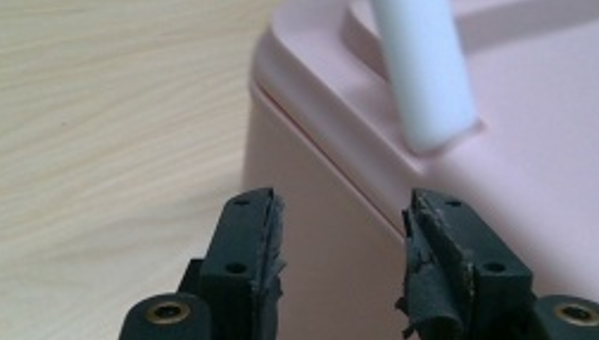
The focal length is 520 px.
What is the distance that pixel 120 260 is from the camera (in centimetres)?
25.9

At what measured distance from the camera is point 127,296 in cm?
24.4

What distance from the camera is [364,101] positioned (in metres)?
0.143

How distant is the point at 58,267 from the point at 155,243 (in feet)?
0.158

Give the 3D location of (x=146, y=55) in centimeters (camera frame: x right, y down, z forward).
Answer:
(-11.5, -8.5, 39.5)

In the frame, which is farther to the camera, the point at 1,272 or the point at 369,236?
the point at 1,272

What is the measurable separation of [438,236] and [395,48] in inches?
2.18

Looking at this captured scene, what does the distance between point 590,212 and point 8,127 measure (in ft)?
1.032

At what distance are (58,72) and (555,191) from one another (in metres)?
0.338

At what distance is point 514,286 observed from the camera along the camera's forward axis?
0.074 m

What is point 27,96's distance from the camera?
33.7cm

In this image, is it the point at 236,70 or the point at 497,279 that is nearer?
the point at 497,279

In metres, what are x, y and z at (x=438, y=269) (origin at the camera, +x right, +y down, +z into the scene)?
(0.024, 0.017, 0.087)

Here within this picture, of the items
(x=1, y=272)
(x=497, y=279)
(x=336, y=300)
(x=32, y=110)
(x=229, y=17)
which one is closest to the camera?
(x=497, y=279)

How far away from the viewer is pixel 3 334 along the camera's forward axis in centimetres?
22.0

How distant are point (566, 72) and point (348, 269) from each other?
9.3 centimetres

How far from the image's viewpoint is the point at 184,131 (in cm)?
34.0

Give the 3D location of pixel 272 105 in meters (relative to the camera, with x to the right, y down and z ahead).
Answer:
(-0.009, -0.020, 0.164)

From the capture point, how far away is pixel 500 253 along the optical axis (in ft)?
0.261

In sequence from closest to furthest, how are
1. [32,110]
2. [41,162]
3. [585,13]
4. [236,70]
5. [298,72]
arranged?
[298,72] → [585,13] → [41,162] → [32,110] → [236,70]

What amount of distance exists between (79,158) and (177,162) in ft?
0.185

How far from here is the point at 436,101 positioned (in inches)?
4.96

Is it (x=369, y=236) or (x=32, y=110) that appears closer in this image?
(x=369, y=236)
